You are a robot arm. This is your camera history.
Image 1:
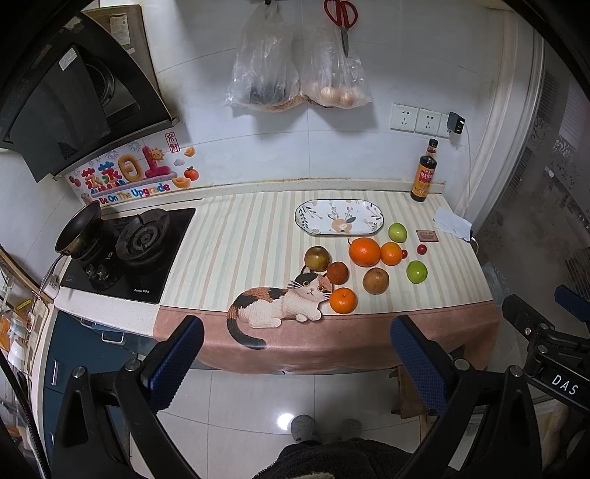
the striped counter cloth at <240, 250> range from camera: 64.2 cm
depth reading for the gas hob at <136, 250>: 64.3 cm
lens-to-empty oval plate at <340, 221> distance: 68.0 cm
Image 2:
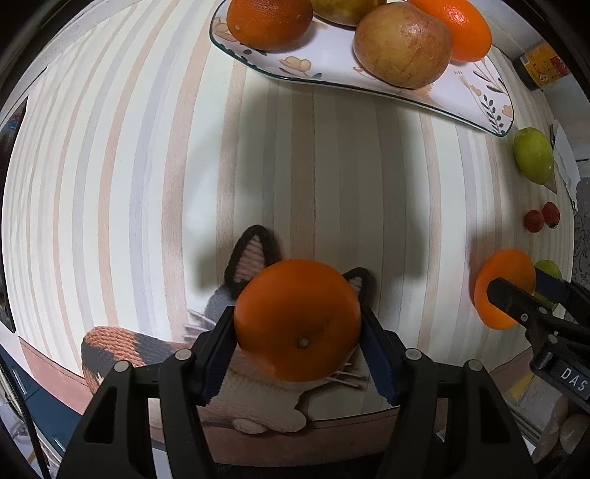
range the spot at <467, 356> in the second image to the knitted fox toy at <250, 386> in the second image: 15.2 cm
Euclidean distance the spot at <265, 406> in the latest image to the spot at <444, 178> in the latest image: 17.0 cm
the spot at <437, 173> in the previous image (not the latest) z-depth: 69.8 cm
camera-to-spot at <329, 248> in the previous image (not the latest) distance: 62.5 cm
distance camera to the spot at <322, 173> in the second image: 10.1 cm
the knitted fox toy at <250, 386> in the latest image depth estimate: 10.9 cm
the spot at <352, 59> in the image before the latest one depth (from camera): 37.9 cm
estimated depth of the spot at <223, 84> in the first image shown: 49.3 cm
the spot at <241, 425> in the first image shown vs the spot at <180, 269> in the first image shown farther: the spot at <241, 425> in the first image shown
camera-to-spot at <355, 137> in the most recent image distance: 10.0 cm
